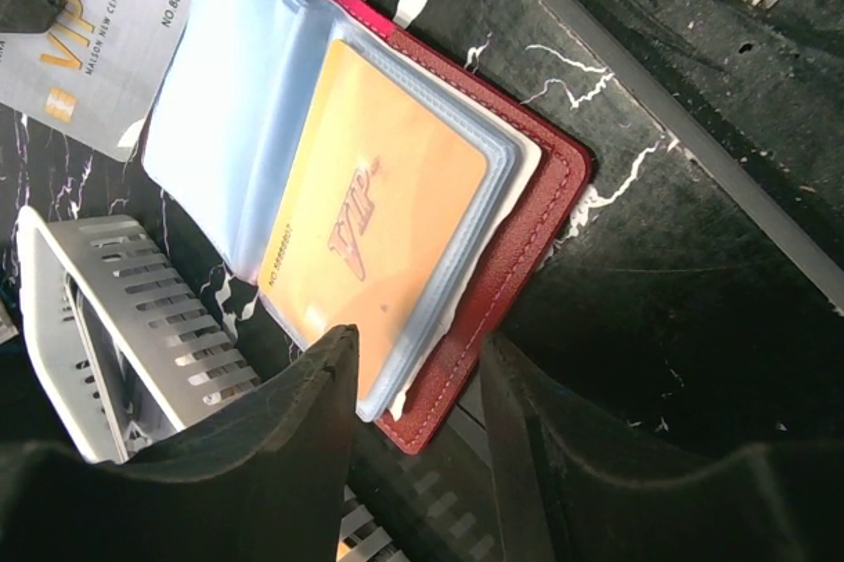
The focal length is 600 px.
Q: Using clock directions with 12 straight ahead, is the white slotted basket at (175, 343) nearer 3 o'clock or 9 o'clock for someone behind the camera facing the same way?
A: 9 o'clock
Q: Poking the white slotted basket at (175, 343) so it moves toward the image's vertical centre line: left or right side?
A: left
Q: After swapping the gold VIP card at (386, 173) with the grey-silver VIP card at (76, 74), is the grey-silver VIP card at (76, 74) on the right or left side of the gold VIP card at (386, 173), as seen by the camera?
A: right
Q: Should the operator aim the camera further left or right to frame the grey-silver VIP card at (76, 74) in the middle?
A: left
